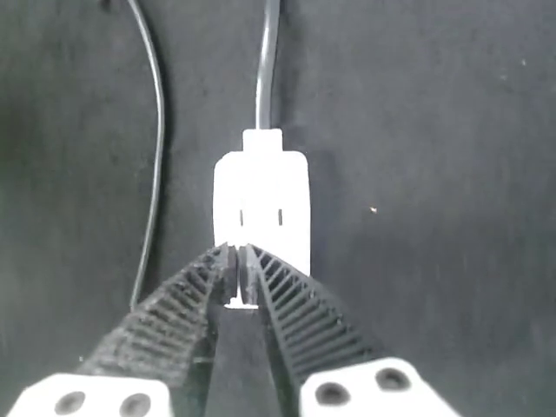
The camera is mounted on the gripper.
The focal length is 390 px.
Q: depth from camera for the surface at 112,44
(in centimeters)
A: The depth is 13.2 centimeters.
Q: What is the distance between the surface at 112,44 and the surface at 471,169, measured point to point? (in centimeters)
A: Somewhere around 12.6 centimeters.
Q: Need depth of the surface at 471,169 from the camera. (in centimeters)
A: Roughly 13.0 centimeters.
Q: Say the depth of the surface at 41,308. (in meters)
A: About 0.150 meters.
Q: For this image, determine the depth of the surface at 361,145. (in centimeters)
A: About 13.1 centimeters from the camera.
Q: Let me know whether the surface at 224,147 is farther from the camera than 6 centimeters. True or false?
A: true
